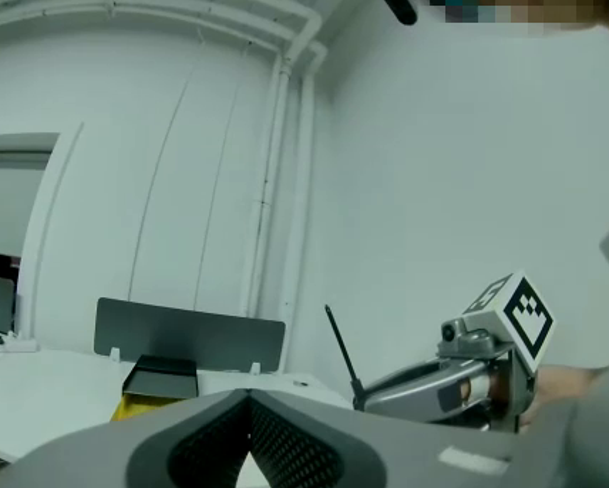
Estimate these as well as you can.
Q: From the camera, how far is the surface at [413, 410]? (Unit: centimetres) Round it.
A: 13 centimetres
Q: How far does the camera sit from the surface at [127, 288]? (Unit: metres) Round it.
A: 0.71 metres
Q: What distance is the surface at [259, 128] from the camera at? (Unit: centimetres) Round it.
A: 123 centimetres
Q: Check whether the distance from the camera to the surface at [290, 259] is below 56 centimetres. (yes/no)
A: no
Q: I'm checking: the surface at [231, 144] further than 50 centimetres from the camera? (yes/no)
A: yes
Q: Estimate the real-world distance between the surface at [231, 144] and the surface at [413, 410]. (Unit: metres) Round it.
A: 1.28 metres
